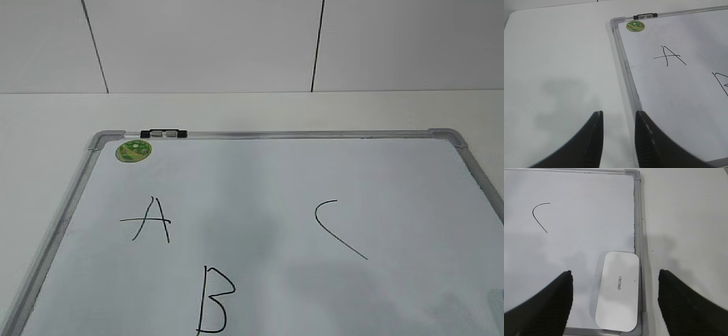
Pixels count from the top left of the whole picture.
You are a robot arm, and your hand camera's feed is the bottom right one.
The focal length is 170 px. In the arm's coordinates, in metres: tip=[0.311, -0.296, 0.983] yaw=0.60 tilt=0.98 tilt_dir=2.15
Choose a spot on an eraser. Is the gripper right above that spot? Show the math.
Eraser: at (618, 290)
Going straight down, the gripper lands at: (609, 319)
Offset right in the image ~ 0.013 m
Offset up in the image ~ 0.043 m
Image right, in the arm's axes = (cos(yaw), sin(yaw)) = (cos(0.60), sin(0.60)) = (0.825, 0.565)
Image up, in the arm's axes = (-sin(yaw), cos(yaw)) = (-0.565, 0.825)
Move = offset right * image right + offset up * image up = 0.013 * (0.825, 0.565) + 0.043 * (-0.565, 0.825) = (-0.014, 0.043) m
Goal = tip + move = (0.311, -0.296) + (-0.014, 0.043) = (0.297, -0.253) m
Distance to move = sqrt((-0.014)**2 + 0.043**2) = 0.045 m
Lined up (within 0.02 m)? 0.045 >= 0.02, so no
